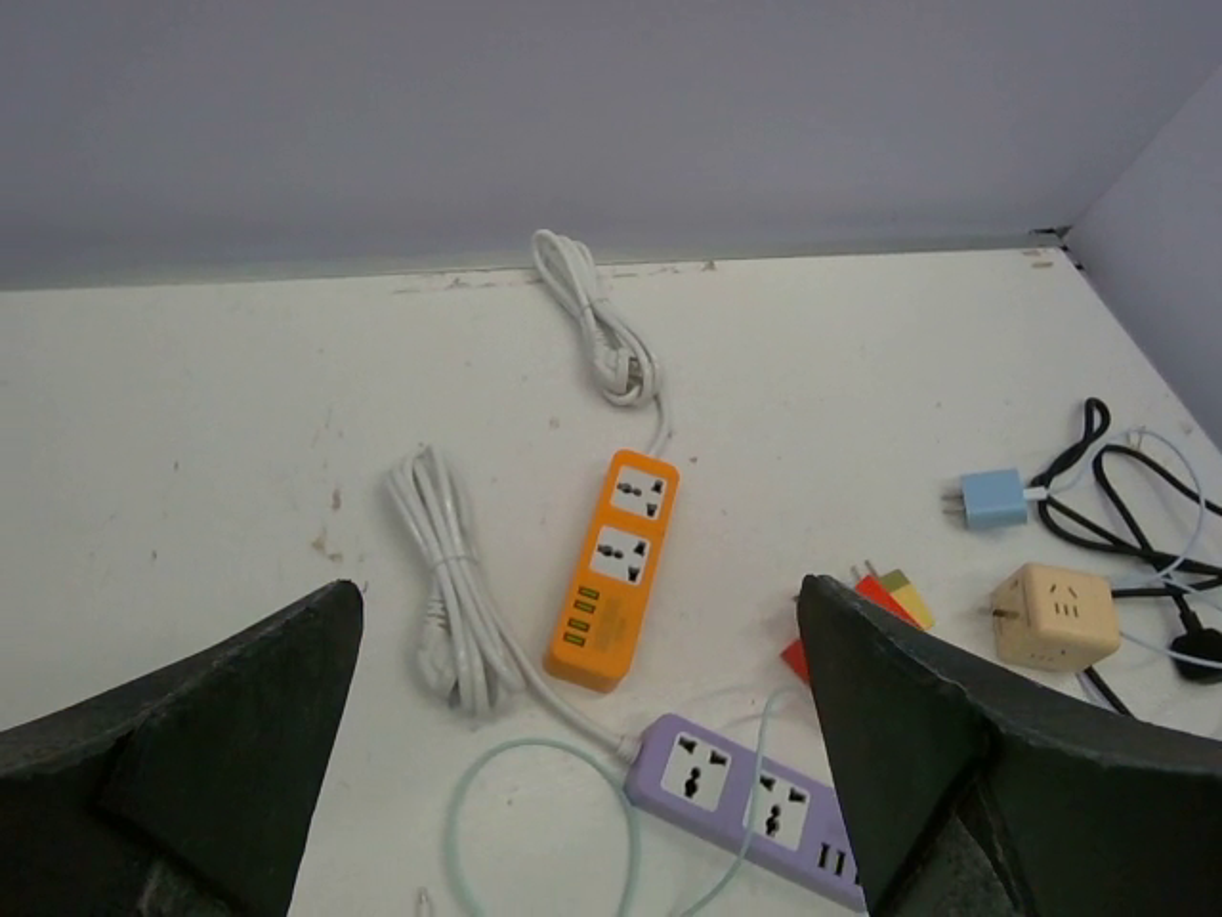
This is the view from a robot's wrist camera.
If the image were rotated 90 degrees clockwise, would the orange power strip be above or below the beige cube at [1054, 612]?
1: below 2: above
2
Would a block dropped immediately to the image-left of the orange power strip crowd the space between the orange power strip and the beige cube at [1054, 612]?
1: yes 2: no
2
